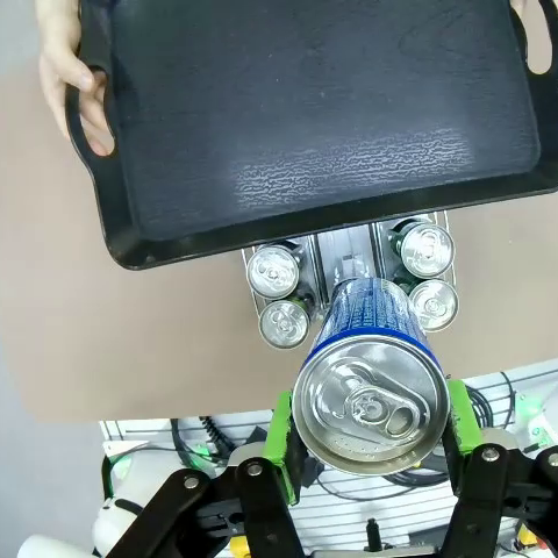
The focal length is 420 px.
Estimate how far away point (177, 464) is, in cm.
71.4
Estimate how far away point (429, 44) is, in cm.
30.1
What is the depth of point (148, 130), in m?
0.318
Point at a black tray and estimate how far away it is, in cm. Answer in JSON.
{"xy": [270, 119], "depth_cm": 31.9}
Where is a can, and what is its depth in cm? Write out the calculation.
Position in the image: (423, 244)
Edges: (402, 261), (445, 230)
Apparent size = sqrt((445 - 402)^2 + (261 - 230)^2) = 53 px
Physical size: about 5.0 cm
Distance = focal length * physical size / apparent size = 420 * 5.0 / 53 = 39.6 cm
